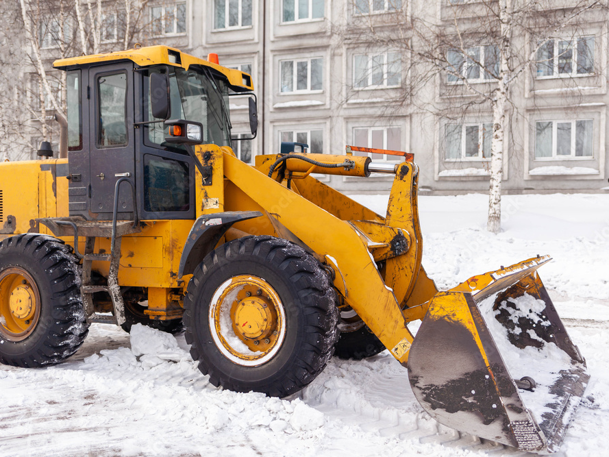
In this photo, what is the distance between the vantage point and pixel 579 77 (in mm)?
18827

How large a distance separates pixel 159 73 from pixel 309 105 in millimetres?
17628

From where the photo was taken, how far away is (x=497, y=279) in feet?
12.9

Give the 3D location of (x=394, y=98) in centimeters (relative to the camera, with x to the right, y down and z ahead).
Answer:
(329, -473, 1986)

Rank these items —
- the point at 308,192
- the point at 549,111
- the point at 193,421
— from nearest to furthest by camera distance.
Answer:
the point at 193,421 < the point at 308,192 < the point at 549,111

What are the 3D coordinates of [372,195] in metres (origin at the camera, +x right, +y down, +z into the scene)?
(2.53, -1.23, 20.41)

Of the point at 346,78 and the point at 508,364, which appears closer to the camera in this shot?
the point at 508,364

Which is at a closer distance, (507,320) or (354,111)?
(507,320)

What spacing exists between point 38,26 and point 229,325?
15.9m

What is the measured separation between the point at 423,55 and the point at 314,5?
9869 mm

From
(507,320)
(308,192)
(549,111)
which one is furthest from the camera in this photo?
(549,111)

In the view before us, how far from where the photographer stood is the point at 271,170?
507cm

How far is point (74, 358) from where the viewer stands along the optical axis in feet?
17.9

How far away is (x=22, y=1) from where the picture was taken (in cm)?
1583

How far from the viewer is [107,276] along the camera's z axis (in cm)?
524

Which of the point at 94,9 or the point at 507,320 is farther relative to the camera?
the point at 94,9

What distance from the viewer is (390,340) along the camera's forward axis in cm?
375

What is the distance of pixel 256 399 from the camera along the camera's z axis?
12.5 ft

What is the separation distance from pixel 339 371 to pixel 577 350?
80.0 inches

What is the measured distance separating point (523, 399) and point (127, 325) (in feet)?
14.3

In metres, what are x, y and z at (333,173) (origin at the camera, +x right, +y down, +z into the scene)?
(0.27, -0.50, 4.97)

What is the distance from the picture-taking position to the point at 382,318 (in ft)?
12.5

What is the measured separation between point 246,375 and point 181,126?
2078 mm
